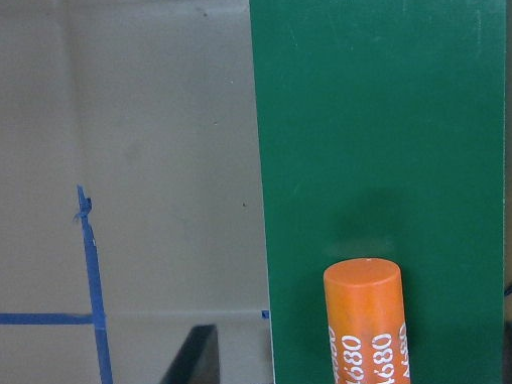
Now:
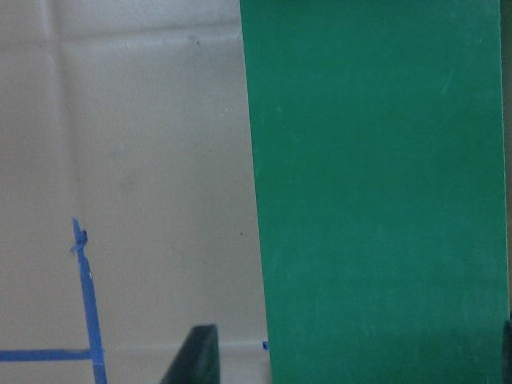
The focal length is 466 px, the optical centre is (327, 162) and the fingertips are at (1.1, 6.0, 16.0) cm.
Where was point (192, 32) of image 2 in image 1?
[199, 4]
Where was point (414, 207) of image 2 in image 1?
[415, 181]
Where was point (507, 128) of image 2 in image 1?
[508, 109]
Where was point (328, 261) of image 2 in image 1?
[330, 234]
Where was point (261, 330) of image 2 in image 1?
[260, 298]
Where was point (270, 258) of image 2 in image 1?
[273, 226]
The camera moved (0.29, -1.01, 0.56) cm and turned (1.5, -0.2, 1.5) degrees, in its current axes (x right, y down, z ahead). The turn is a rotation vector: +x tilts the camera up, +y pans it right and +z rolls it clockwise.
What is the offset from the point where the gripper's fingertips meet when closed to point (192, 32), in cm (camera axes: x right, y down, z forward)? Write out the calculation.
In image 1: (199, 4)
Lens distortion: small
Without the rotation = (199, 4) rotated by (-1.5, 0.2, -1.5) degrees = (198, 21)
Shift in y = 21 - 32 = -11 px
Pixels from centre = 21 - 162 = -141 px
Depth = (focal length * move down - pixels from centre * move ahead) / shift = (466 * (-1.01) - (-141) * 0.56) / (-11) = (-470.66 - (-78.96)) / (-11) = -391.7 / (-11) = 35.6 cm
Right of the camera = (x - centre x) * depth / focal length = (192 - 327) * 35.6 / 466 = -10.3 cm
Down from the camera = (y - centre y) * depth / focal length = (32 - 162) * 35.6 / 466 = -9.9 cm
Offset = (right, down, depth) - fingertips = (-10.3, -9.9, 35.6) - (1.1, 6.0, 16.0) = (-11.4, -15.9, 19.6) cm
If I closed now, would that point be between the fingertips? no
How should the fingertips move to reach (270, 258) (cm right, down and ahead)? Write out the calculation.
In image 1: (273, 226)
Lens distortion: small
Without the rotation = (273, 226) rotated by (-1.5, 0.2, -1.5) degrees = (276, 240)
Shift in y = 240 - 258 = -18 px
Pixels from centre = 240 - 162 = 78 px
Depth = (focal length * move down - pixels from centre * move ahead) / shift = (466 * (-1.01) - 78 * 0.56) / (-18) = (-470.66 - 43.68) / (-18) = -514.34 / (-18) = 28.6 cm
Right of the camera = (x - centre x) * depth / focal length = (270 - 327) * 28.6 / 466 = -3.5 cm
Down from the camera = (y - centre y) * depth / focal length = (258 - 162) * 28.6 / 466 = 5.9 cm
Offset = (right, down, depth) - fingertips = (-3.5, 5.9, 28.6) - (1.1, 6.0, 16.0) = (-4.6, -0.1, 12.6) cm
If I closed now, would that point be between the fingertips? no
